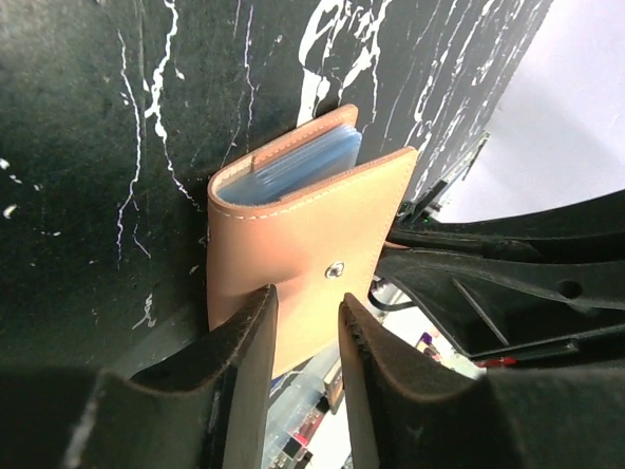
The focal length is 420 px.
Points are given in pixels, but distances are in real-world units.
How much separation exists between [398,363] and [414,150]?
0.082 metres

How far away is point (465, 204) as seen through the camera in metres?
0.747

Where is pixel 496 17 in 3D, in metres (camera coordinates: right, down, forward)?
(0.133, -0.157, 0.301)

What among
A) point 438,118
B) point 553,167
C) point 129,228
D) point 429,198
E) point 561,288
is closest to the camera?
point 129,228

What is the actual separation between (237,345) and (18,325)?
0.149 ft

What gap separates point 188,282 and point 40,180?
6.8 cm

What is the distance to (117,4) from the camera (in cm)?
6.7

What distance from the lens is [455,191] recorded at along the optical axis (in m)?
0.743

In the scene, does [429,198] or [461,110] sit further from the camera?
[429,198]

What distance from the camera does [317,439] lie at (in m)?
0.935

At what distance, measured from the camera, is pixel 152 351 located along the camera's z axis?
13.8cm

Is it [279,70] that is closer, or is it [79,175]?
[79,175]

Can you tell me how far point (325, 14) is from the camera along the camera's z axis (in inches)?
4.67

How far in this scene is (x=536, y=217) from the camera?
0.189 metres

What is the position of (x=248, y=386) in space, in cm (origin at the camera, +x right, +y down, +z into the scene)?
(-1.3, 3.1, 8.5)

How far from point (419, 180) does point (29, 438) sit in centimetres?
39.3

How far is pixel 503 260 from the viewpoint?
0.631 ft

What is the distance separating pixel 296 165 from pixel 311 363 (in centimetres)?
35.7

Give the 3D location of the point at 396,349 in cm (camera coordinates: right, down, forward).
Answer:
(1.8, 2.5, 8.9)

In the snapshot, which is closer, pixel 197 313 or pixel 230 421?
pixel 230 421

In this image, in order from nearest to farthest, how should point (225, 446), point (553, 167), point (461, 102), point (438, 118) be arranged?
point (225, 446) → point (438, 118) → point (461, 102) → point (553, 167)

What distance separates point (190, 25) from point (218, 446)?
0.076 meters

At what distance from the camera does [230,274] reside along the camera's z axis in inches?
5.01
